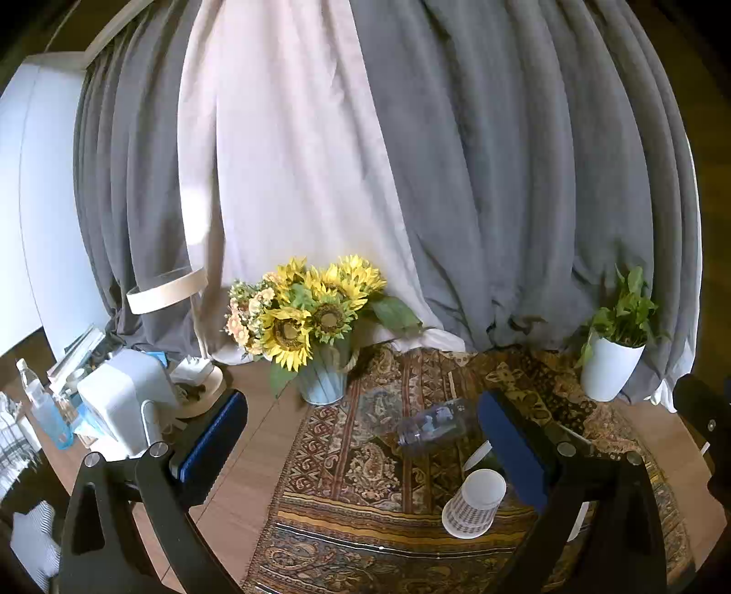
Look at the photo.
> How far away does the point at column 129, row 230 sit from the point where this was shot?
About 52.7 centimeters
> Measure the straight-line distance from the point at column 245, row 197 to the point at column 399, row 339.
About 45.9 centimeters
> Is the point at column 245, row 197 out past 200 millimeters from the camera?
Yep
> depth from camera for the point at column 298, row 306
About 39.4 centimeters
